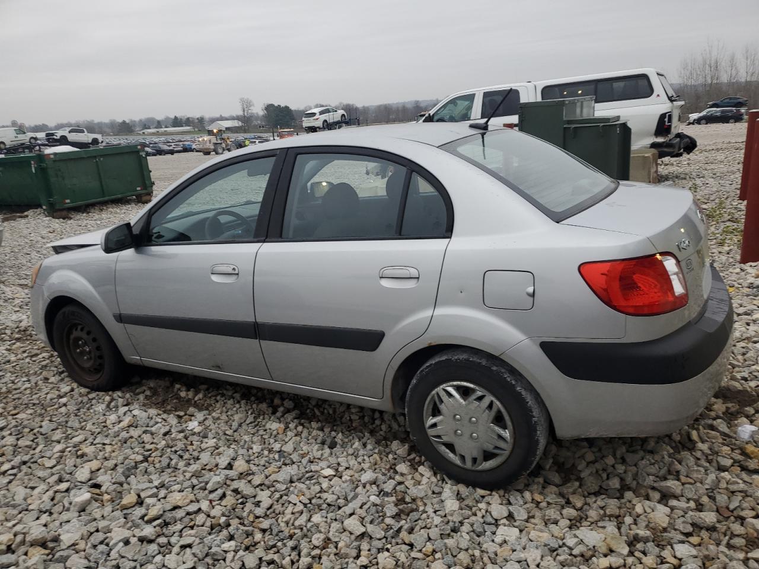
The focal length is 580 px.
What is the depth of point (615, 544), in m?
2.312
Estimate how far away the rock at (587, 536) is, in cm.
236.1
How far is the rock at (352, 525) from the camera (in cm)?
255.9
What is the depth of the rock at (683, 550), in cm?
223.2
